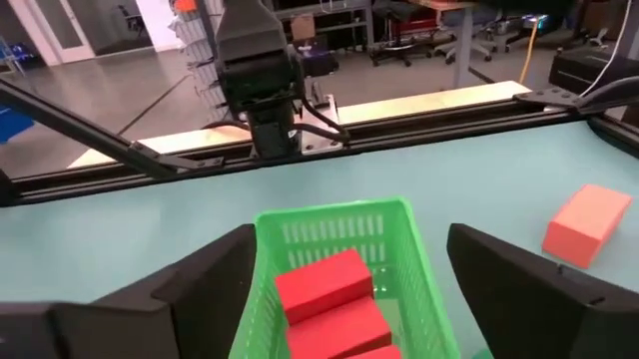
From the camera's view, which side of the red block at <324, 284> should you push, left or right, to slide it toward the salmon-pink rounded block at <582, 225>?
[A] left
[B] right
=> [A] left
If a tool sweeps the red block at <324, 284> leftward in the camera image, does the red block at <324, 284> get closer to the salmon-pink rounded block at <582, 225>?
[A] no
[B] yes
=> [A] no
If you swept your eyes down from the top edge of the picture, which of the salmon-pink rounded block at <582, 225> or the red block at <324, 284> would you come to first?
[A] the salmon-pink rounded block
[B] the red block
=> [A] the salmon-pink rounded block
